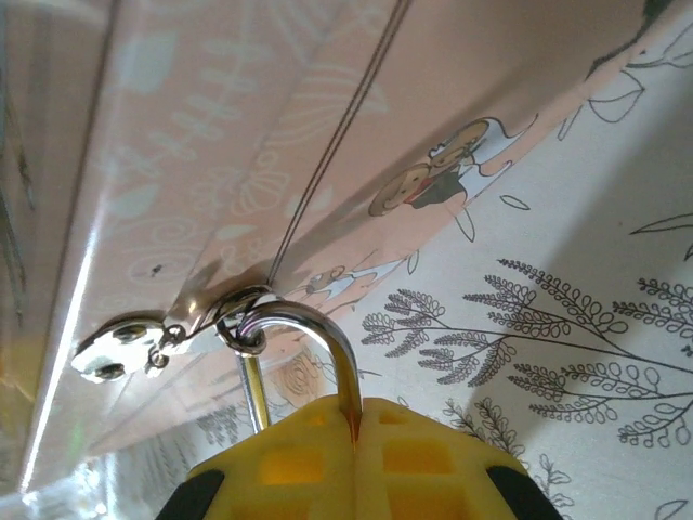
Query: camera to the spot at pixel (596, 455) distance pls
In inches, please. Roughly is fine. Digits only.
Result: 4
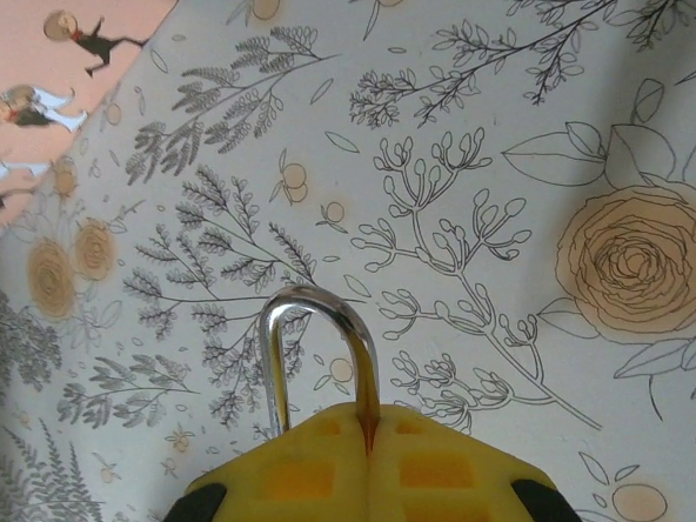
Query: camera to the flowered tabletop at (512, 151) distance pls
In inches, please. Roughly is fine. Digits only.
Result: 5
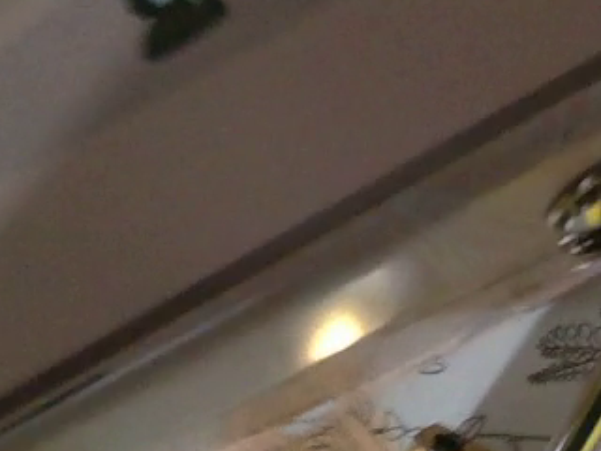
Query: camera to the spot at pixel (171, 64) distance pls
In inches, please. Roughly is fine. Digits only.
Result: 2
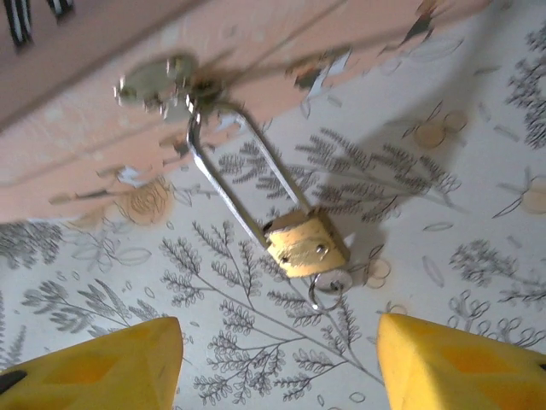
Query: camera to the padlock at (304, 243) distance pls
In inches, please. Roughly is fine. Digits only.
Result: 5
